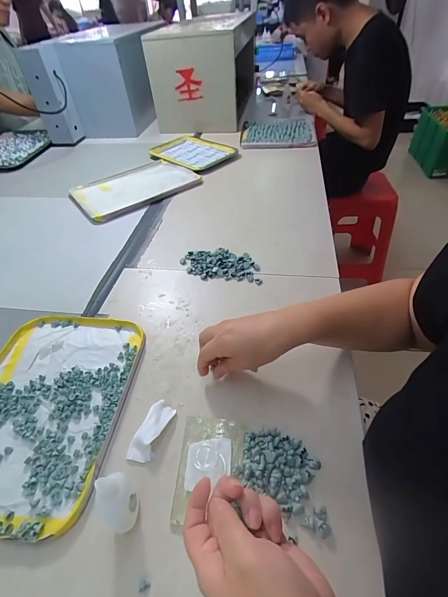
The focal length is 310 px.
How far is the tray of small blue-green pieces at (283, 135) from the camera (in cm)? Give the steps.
Opposite edges: (240, 136), (315, 133)
Real size ~ 25.6 cm
Size in pixels = sqrt((315 - 240)**2 + (136 - 133)**2) = 75 px
Distance = focal length * real size / size in pixels = 310 * 25.6 / 75 = 105.8 cm
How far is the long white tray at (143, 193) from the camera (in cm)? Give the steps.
Opposite edges: (80, 209), (195, 173)
Real size ~ 32.1 cm
Size in pixels = sqrt((195 - 80)**2 + (209 - 173)**2) = 121 px
Distance = focal length * real size / size in pixels = 310 * 32.1 / 121 = 82.2 cm
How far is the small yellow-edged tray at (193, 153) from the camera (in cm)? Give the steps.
Opposite edges: (149, 154), (237, 150)
Real size ~ 27.5 cm
Size in pixels = sqrt((237 - 149)**2 + (154 - 150)**2) = 88 px
Distance = focal length * real size / size in pixels = 310 * 27.5 / 88 = 96.9 cm
